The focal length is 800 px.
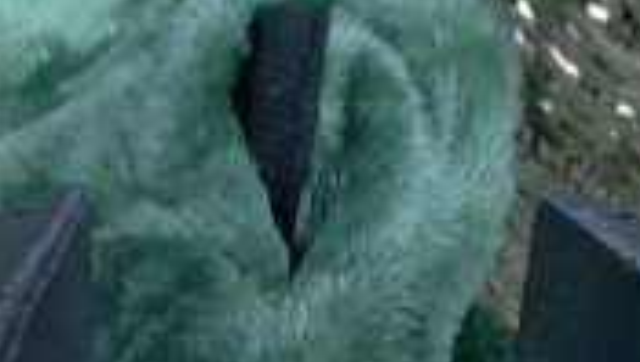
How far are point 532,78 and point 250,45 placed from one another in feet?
0.254

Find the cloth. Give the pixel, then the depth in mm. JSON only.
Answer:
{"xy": [199, 122], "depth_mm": 126}

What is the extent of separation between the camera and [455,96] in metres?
0.135

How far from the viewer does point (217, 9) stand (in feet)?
0.434

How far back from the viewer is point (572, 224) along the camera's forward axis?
0.094m

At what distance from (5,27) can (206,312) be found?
0.083 meters

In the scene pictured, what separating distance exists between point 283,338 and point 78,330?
34 millimetres

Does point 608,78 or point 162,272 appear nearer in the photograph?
point 162,272

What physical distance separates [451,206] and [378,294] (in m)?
0.019

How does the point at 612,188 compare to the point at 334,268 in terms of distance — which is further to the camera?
the point at 612,188

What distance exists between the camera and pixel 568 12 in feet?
0.507

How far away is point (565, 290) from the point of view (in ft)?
0.314

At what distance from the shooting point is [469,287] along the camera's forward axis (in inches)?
4.38

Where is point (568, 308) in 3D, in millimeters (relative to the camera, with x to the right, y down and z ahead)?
(29, 15, 95)

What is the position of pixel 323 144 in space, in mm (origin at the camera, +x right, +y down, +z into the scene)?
(0, -6, 126)

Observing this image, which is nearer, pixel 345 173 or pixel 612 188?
pixel 345 173

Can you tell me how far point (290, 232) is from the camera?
12.2 cm

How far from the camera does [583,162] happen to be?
192mm
